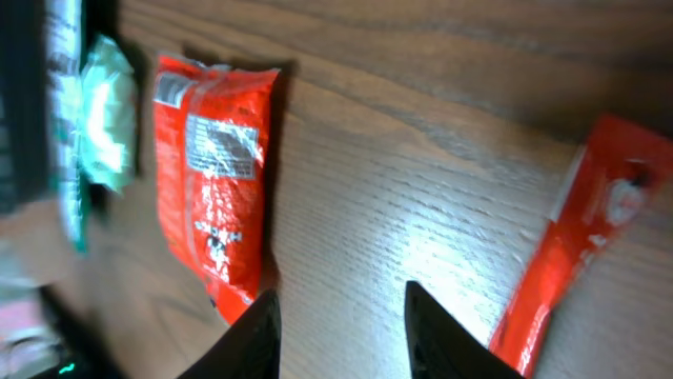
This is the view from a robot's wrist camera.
> In the gripper's own frame, where vertically is the packet at 108,84 compared with the gripper's line of pointing in centimeters?
up: 3.6 cm
> Where's the packet at 108,84 relative to the claw, left or right?
left
> How far is it, along the gripper's heading, from the fingertips to the packet at 108,84 in centimeters?
approximately 19.2 cm
> The red snack pouch at 211,100, relative to the gripper: left side or right side?
left
> Report the distance the red snack pouch at 211,100 lies ahead of the fingertips along the gripper's heading. Use centimeters.
approximately 11.7 cm
